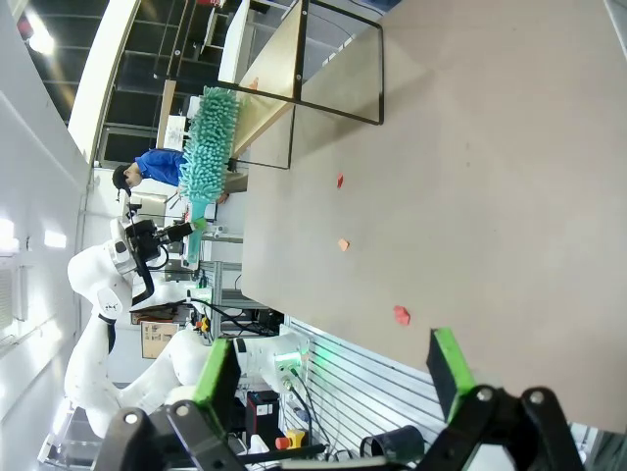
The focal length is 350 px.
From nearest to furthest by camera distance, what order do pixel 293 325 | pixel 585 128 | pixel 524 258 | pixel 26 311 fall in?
1. pixel 585 128
2. pixel 524 258
3. pixel 293 325
4. pixel 26 311

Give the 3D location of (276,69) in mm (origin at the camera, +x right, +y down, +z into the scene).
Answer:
(-64, -296, 554)

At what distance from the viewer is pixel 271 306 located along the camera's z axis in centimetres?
95.3

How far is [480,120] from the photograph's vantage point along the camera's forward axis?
37.0cm

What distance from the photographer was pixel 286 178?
920mm

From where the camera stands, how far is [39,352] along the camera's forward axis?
294.3cm

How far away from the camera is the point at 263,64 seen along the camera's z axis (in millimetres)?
634

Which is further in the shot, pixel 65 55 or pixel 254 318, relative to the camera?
pixel 65 55

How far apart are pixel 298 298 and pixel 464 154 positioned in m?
0.518

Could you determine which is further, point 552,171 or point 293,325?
point 293,325

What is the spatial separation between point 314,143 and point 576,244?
613mm

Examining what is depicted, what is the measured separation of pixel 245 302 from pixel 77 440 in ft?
11.493

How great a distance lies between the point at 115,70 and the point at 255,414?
15.829ft

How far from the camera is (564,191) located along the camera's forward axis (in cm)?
27.4

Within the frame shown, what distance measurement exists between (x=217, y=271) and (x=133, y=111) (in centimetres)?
361.3

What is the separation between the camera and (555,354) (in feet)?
0.878

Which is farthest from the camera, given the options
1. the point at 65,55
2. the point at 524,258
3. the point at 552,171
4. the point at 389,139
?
the point at 65,55

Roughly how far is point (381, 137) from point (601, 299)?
1.356 ft

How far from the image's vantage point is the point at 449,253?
0.411 meters

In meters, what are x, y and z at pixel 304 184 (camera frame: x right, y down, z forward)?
(-0.023, -0.133, 0.814)

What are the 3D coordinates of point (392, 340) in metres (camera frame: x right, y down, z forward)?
(0.114, 0.142, 0.494)

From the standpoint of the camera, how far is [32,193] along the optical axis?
106.06 inches

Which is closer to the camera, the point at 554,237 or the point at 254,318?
the point at 554,237
